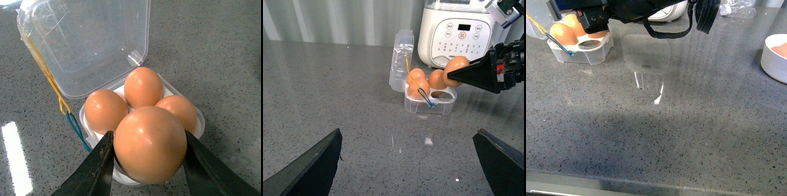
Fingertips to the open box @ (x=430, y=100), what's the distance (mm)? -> 204
